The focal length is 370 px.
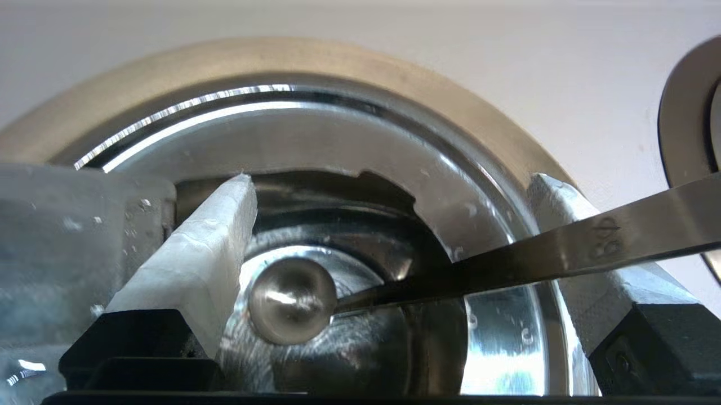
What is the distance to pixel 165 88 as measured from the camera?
0.16 metres

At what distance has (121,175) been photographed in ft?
0.47

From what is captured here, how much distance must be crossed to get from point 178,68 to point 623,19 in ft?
0.89

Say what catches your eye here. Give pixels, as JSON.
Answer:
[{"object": "ladle handle", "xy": [564, 253]}, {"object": "ladle bowl", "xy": [292, 301]}, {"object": "bronze ring", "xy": [281, 62]}]

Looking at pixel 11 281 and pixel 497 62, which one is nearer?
pixel 11 281

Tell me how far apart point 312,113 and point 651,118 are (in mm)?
199

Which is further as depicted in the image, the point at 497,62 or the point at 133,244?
the point at 497,62

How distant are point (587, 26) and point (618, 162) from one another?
0.319ft

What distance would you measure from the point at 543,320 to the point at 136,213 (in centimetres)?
17.1

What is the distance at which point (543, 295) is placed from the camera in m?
0.15

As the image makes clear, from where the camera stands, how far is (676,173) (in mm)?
198

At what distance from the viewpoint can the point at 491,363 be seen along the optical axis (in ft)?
0.48

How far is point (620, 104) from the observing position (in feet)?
0.70

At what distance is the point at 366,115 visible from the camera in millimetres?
178

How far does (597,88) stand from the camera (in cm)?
21.6

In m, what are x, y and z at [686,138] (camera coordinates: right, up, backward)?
(0.188, 0.040, -0.209)

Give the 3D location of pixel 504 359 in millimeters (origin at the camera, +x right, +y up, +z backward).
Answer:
(58, -62, -147)
